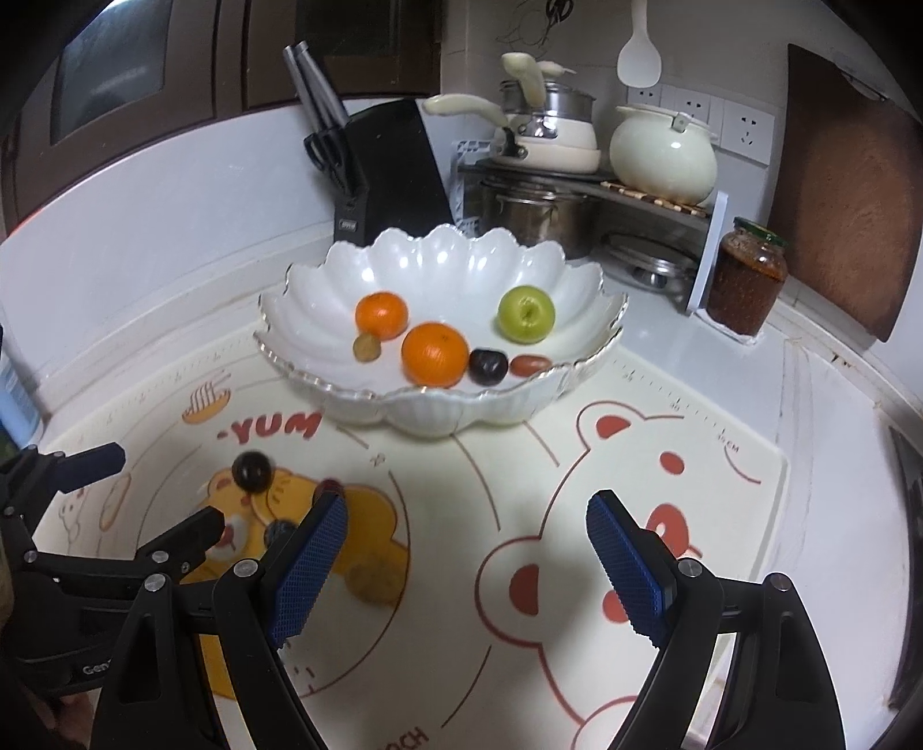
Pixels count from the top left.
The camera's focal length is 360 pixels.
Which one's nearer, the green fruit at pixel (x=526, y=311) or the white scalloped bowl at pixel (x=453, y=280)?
the green fruit
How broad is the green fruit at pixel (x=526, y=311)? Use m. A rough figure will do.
around 0.05 meters
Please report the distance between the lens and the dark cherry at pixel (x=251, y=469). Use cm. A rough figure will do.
around 18 centimeters
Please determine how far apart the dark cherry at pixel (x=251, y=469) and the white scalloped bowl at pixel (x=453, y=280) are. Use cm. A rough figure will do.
around 27 centimeters
